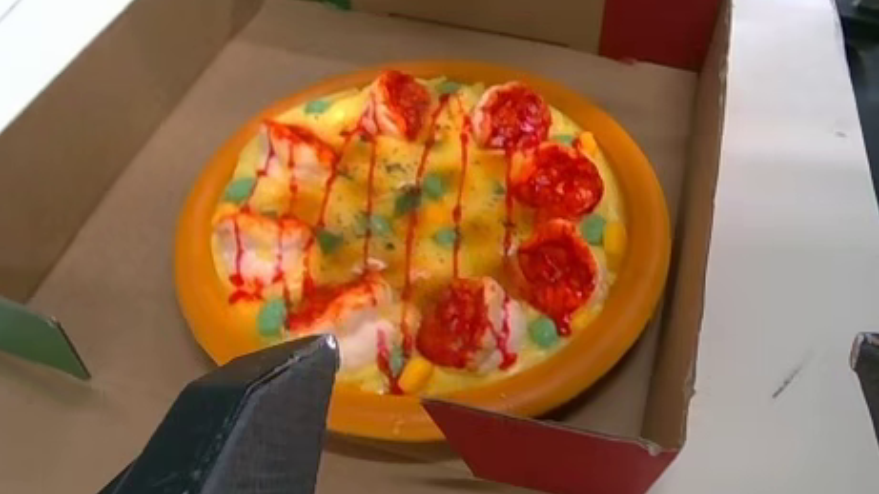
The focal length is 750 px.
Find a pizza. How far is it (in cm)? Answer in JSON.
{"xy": [435, 222], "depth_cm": 26.0}
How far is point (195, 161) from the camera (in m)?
0.292
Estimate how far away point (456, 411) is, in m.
0.181
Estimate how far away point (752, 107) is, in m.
0.329
